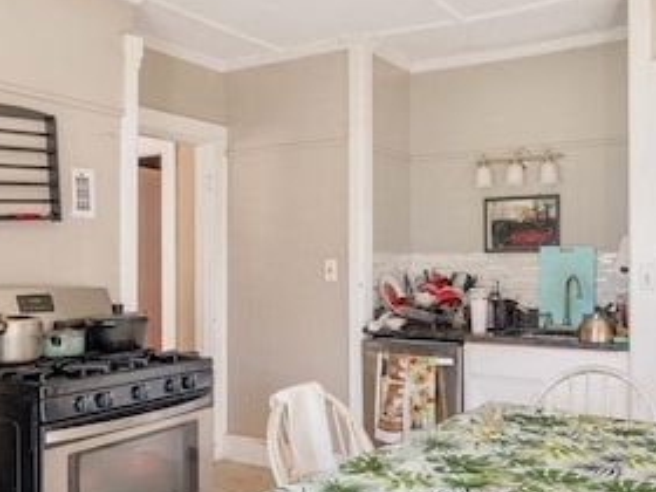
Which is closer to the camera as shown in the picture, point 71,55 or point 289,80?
point 71,55

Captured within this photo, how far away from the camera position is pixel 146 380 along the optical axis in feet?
8.13

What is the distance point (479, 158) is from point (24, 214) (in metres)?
2.58

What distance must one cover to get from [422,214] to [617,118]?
4.22 feet

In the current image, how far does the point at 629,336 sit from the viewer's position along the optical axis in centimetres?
322

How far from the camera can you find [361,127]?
4.08 meters

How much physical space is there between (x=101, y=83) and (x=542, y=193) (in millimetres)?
2411

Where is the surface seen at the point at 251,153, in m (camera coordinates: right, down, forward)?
(-0.45, -0.56, 4.50)

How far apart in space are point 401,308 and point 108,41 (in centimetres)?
200

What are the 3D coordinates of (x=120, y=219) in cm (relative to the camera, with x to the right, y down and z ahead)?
(-92, -11, 333)

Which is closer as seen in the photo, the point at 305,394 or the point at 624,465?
the point at 624,465

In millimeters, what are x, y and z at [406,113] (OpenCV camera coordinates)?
(508, -827, 4599)

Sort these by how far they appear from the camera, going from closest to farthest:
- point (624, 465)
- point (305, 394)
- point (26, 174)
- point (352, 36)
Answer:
point (624, 465) → point (305, 394) → point (26, 174) → point (352, 36)

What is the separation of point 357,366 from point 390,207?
39.9 inches

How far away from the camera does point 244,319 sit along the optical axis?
14.7ft

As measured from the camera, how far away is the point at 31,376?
225 cm

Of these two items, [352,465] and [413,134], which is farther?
[413,134]

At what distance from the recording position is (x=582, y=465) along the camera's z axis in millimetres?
1756

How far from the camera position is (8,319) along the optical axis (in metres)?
2.46

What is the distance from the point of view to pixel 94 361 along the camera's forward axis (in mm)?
2491

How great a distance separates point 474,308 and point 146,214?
2923 mm

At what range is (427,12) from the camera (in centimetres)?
368

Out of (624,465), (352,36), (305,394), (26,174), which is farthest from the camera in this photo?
(352,36)
